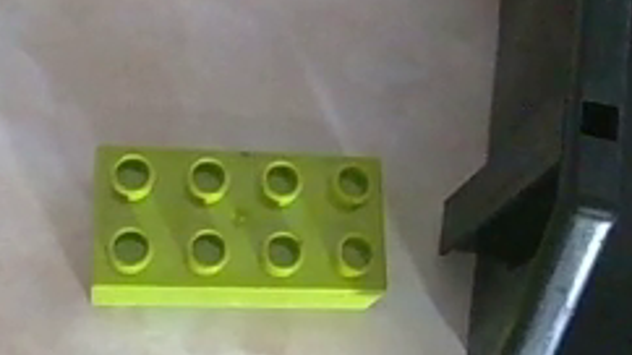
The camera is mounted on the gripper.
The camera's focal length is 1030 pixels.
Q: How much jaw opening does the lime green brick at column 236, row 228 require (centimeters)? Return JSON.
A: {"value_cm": 3.4}
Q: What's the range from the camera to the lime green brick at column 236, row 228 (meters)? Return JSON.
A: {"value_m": 0.223}
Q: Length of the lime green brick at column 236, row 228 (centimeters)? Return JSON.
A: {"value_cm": 6.2}
